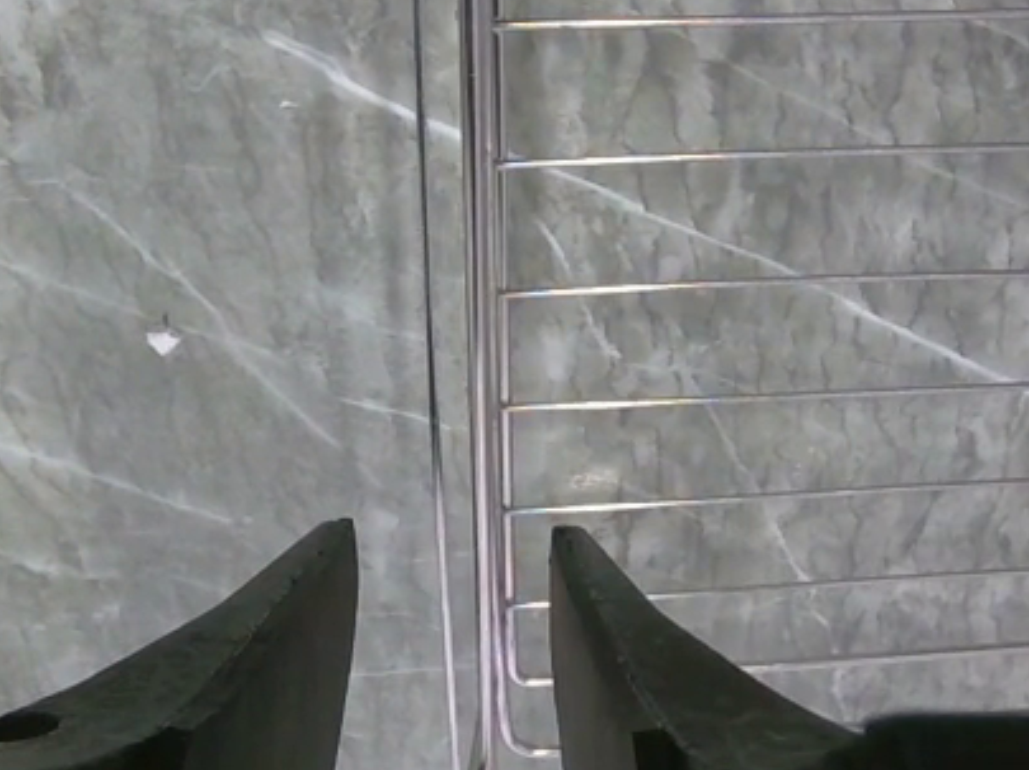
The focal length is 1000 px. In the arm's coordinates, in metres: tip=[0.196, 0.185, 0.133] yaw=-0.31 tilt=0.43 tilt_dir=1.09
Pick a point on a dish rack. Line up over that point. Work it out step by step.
Dish rack: at (473, 199)
Spot straight below the gripper: (433, 284)
Offset right in the picture ≈ 0.011 m
Offset up in the picture ≈ 0.022 m
Picture right, in the arm's axes = (cos(yaw), sin(yaw)) = (cos(-0.31), sin(-0.31)) = (0.952, -0.305)
Picture up, in the arm's axes = (-sin(yaw), cos(yaw)) = (0.305, 0.952)
Move = offset right × picture right + offset up × picture up = 0.011 × (0.952, -0.305) + 0.022 × (0.305, 0.952) = (0.017, 0.018) m
New position = tip + move = (0.196, 0.185) + (0.017, 0.018) = (0.213, 0.203) m
Length of the move = √(0.017² + 0.018²) = 0.025 m
Lined up before moving (within 0.02 m)? 0.025 ≥ 0.02, so no
